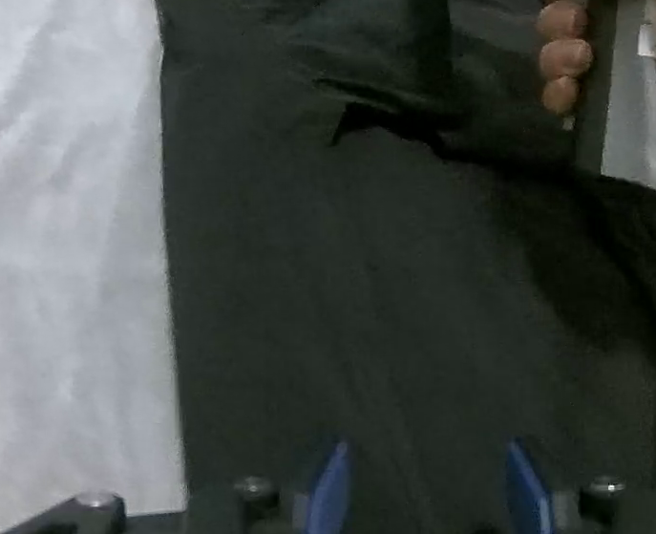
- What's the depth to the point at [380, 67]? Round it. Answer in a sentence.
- The point at [380, 67] appears at a camera distance of 30 cm.
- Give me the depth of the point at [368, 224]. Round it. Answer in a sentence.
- The camera is separated from the point at [368, 224] by 25 cm.
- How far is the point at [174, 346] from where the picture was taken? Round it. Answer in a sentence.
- Seen from the camera, the point at [174, 346] lies at a depth of 19 cm.
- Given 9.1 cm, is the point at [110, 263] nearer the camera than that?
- No.
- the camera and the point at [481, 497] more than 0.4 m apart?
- No.
